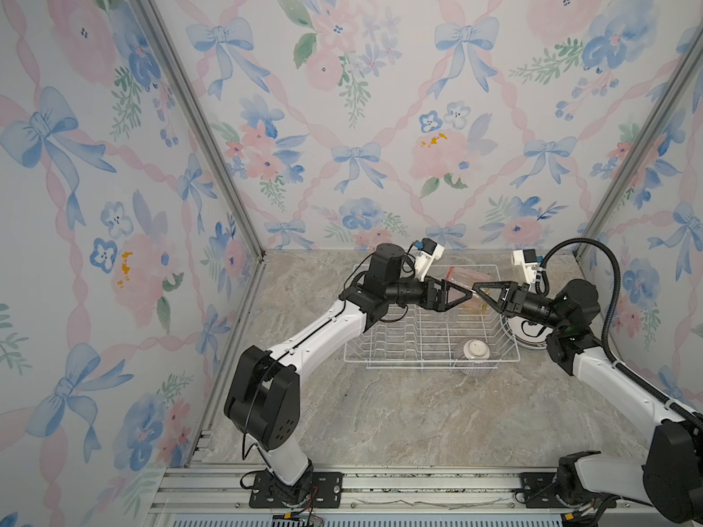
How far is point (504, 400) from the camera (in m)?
0.891
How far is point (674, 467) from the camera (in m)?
0.412
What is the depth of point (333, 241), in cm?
123.1
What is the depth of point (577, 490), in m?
0.651
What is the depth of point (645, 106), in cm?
86.4
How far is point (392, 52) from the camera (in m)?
0.790
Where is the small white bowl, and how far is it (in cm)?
(474, 349), 90.2 cm
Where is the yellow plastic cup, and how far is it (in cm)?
(480, 308), 70.9 cm
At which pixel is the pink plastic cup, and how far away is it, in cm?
(463, 276), 116.6 cm
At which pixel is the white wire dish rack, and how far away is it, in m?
(474, 328), 1.027 m
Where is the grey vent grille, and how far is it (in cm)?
(205, 526), 71.7 cm
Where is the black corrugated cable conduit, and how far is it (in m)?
(674, 405), 0.455 m
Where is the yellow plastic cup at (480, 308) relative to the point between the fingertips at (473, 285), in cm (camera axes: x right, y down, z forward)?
1.3, 4.7, -0.9
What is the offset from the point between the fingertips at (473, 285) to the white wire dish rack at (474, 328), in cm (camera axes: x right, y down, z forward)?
6.9, 13.0, 31.0
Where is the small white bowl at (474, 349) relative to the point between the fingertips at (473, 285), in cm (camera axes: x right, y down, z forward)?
4.3, 17.0, 18.4
